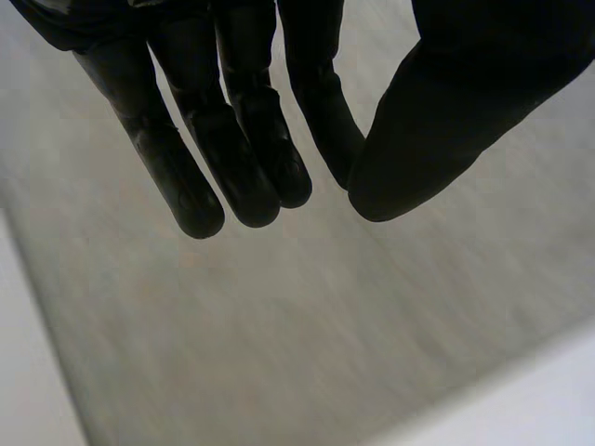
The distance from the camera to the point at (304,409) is 625mm.
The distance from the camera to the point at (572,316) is 661mm.
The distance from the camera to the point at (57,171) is 687mm.
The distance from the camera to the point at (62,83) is 719mm.
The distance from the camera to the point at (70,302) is 647mm.
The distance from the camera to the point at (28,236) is 664mm.
